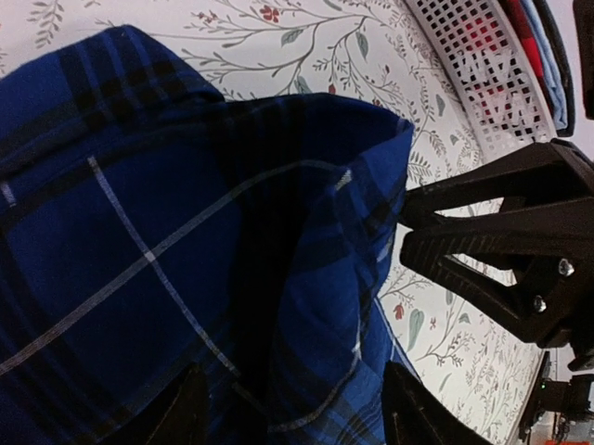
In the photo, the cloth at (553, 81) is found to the right of the gripper.
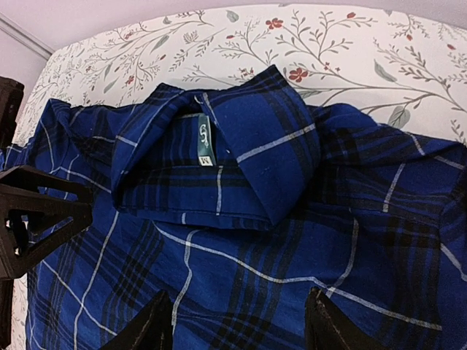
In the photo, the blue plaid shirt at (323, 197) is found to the right of the gripper.
